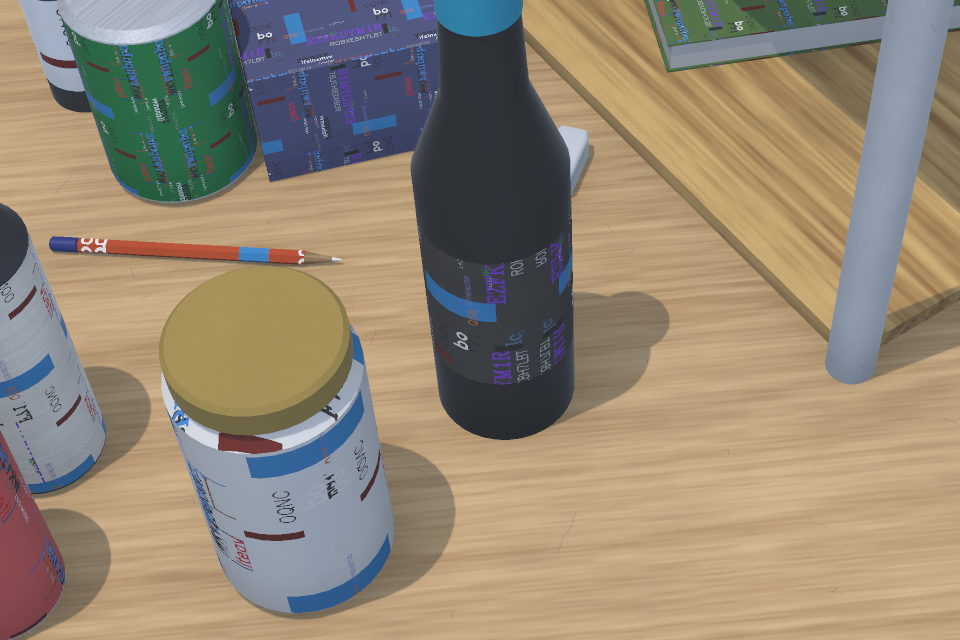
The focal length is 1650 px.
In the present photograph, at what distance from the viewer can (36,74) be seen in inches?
34.26

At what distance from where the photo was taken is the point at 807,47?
0.833 metres

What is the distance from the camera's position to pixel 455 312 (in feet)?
2.125

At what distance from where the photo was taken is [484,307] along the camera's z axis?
63.8 cm

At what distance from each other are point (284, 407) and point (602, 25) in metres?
0.374

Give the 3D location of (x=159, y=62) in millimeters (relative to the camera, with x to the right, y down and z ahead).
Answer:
(-142, -114, 732)

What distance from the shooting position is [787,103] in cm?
81.2

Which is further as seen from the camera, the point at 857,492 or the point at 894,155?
the point at 857,492

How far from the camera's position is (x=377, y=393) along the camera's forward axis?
72.6 cm

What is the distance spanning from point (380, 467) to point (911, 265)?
269 mm

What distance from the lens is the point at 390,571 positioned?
26.36 inches

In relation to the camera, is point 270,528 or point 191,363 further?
point 270,528

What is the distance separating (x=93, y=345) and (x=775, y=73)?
1.176 ft

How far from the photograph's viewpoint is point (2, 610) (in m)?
0.639

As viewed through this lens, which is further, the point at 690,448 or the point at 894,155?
the point at 690,448

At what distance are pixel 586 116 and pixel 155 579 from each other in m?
0.318

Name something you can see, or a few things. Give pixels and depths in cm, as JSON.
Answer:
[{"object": "jar", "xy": [279, 436], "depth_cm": 56.6}, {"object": "can", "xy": [164, 93], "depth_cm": 74.6}]

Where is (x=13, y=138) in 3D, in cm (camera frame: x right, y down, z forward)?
(-23.7, -9.2, 84.1)
